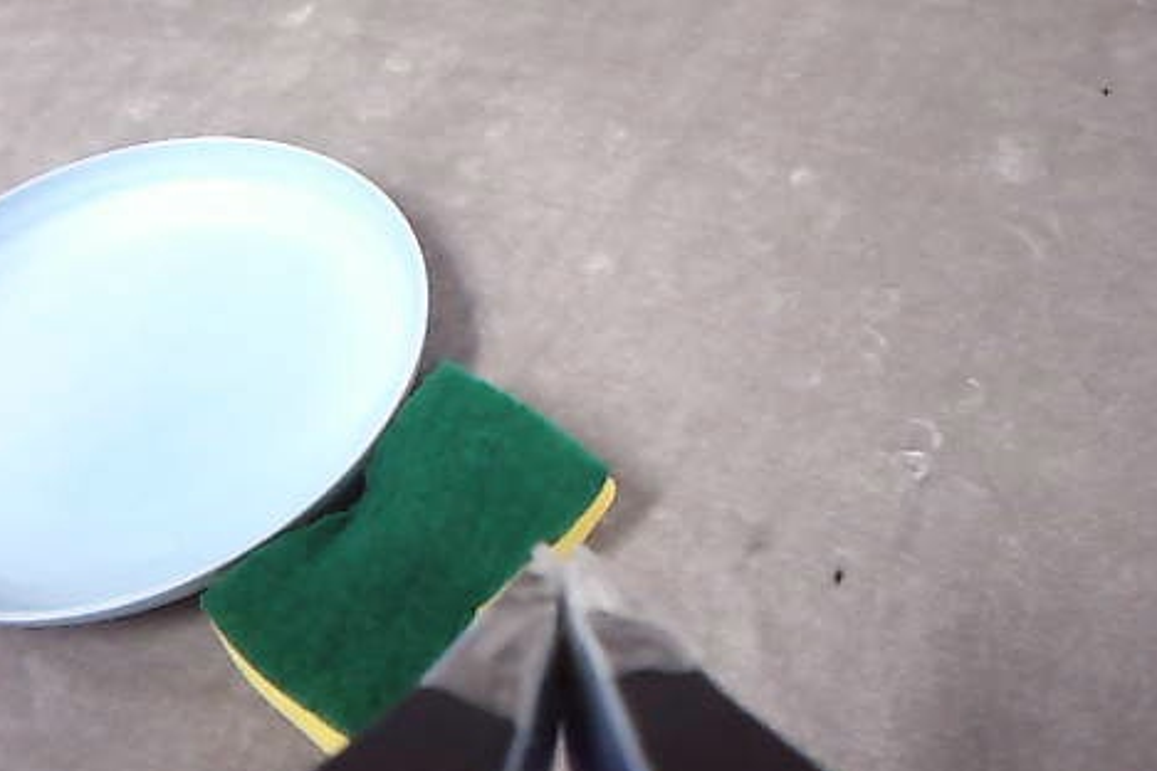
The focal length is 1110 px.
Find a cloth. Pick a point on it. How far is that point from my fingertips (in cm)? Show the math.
Where the fingertips would meet: at (562, 584), depth ≈ 13.4 cm
Cloth: at (411, 547), depth ≈ 29.4 cm
Forward = object depth − fingertip depth = 29.4 − 13.4 = 16.0 cm
Right of the fingertips ≈ -4.0 cm
Down from the fingertips ≈ 2.1 cm
Distance = √(forward² + right² + down²) = √(16.0² + (-4.0)² + 2.1²) = 16.6 cm
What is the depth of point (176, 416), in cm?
36.6
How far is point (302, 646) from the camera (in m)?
0.277
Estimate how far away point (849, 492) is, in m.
0.327
